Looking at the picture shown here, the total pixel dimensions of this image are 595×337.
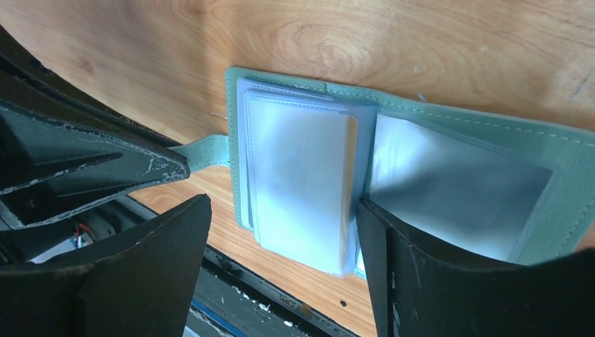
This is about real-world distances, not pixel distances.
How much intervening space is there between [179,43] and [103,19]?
0.227ft

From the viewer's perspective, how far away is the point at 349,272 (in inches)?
6.44

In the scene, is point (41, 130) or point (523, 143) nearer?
point (523, 143)

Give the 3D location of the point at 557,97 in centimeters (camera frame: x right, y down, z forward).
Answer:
(8.5, -2.2, 9.7)

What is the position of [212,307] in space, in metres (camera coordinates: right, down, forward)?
(-0.079, 0.137, 0.291)

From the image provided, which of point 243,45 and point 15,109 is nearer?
point 15,109

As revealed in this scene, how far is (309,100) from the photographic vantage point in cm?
13.0

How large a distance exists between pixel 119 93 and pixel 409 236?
219mm

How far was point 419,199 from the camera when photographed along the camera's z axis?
12.9 centimetres

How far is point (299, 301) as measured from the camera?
224mm

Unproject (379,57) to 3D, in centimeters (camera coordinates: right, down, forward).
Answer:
(3.4, -4.3, 11.9)

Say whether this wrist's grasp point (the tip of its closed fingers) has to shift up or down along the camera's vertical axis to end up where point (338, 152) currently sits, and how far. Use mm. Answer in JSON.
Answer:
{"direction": "up", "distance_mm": 24}

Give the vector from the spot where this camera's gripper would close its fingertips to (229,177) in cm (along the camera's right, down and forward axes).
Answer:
(-3.6, -1.1, 4.7)

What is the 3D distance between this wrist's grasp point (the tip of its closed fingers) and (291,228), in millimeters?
21

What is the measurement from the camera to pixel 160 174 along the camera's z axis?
164 millimetres

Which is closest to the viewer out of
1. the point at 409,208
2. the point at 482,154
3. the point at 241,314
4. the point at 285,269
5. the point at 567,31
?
the point at 567,31

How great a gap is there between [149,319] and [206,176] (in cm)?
12.7

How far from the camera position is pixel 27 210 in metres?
0.143

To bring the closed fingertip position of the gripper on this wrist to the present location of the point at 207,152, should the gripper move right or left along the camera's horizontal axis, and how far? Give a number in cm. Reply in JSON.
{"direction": "left", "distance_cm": 4.6}

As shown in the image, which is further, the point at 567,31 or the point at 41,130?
the point at 41,130

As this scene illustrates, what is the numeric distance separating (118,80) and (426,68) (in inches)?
8.01

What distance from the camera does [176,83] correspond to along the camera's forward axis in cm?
18.4

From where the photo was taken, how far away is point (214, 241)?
240mm

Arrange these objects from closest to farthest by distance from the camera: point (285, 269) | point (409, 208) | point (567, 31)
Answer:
point (567, 31)
point (409, 208)
point (285, 269)

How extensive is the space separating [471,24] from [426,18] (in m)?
0.015

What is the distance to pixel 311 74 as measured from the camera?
13.6cm

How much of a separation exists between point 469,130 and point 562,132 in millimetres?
27
